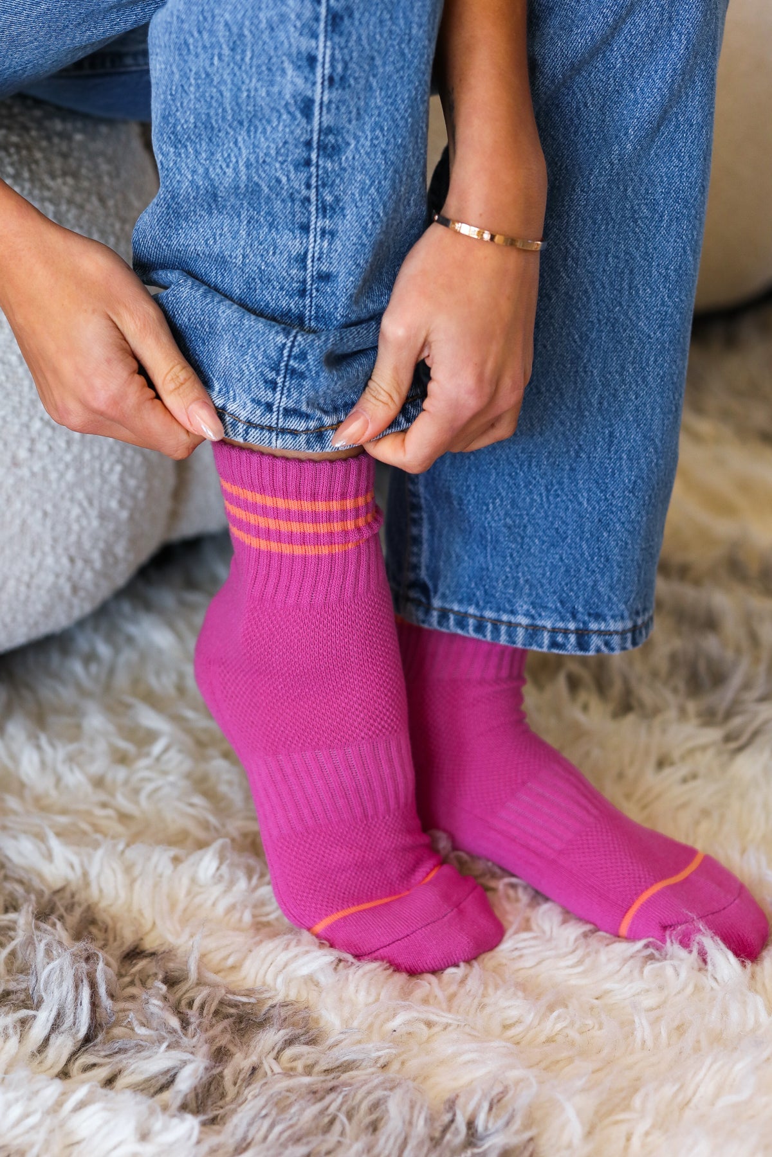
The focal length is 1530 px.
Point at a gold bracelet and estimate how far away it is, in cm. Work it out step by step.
Pixel: (486, 234)
Edges: (431, 219), (545, 248)
Span in the image = √((545 - 431)² + (248 - 219)²) = 118 px
True span ≈ 5.6 cm
Distance = focal length · true span / span in the image = 1530 · 5.6 / 118 = 72.6 cm
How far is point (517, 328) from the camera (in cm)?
74.0
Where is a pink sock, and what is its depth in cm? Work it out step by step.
Pixel: (330, 717)
Edges: (260, 454), (399, 967)
Span in the image = √((399 - 260)² + (967 - 454)²) = 531 px
True span ≈ 29.1 cm
Distance = focal length · true span / span in the image = 1530 · 29.1 / 531 = 83.8 cm
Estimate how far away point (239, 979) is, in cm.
80.6
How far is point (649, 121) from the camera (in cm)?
79.6
